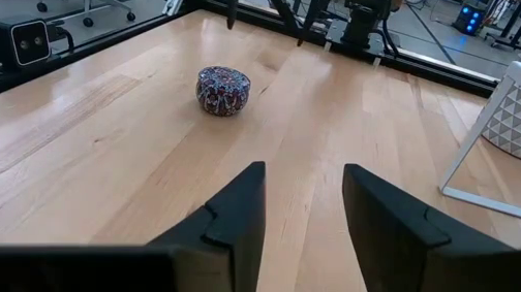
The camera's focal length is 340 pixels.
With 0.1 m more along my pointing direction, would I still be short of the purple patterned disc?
yes
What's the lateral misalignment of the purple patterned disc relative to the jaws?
left 0.069 m
